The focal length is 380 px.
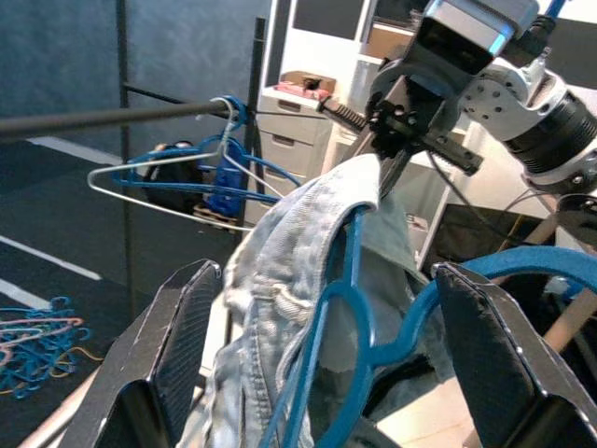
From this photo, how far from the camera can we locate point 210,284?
0.329 ft

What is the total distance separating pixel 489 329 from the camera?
0.257 feet

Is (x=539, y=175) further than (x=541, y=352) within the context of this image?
Yes

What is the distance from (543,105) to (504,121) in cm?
2.8

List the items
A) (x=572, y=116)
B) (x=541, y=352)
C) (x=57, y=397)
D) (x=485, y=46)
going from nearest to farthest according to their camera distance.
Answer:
(x=541, y=352)
(x=485, y=46)
(x=572, y=116)
(x=57, y=397)

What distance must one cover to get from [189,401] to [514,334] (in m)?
0.070

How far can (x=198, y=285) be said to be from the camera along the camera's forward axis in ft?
0.299

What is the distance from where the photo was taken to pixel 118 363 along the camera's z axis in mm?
70

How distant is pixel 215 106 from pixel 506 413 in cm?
57.6

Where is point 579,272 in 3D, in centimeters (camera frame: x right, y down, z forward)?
(7.2, 1.2, 9.6)

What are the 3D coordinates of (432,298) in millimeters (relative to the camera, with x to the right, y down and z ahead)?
(44, 25, 126)

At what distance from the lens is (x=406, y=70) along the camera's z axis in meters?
0.230

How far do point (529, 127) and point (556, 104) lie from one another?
0.023m

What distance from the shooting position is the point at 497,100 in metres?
0.286

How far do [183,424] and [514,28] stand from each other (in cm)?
22.5

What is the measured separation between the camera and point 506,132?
1.009ft

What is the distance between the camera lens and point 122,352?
0.236 feet

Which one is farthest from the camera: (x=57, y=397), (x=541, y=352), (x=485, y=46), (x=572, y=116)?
(x=57, y=397)

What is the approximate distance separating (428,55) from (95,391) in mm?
226

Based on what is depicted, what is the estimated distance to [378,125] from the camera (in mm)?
242

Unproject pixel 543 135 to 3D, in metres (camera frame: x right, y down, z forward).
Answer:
(0.193, -0.070, 0.296)

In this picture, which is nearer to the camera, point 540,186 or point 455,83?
point 455,83

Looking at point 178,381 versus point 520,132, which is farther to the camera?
point 520,132
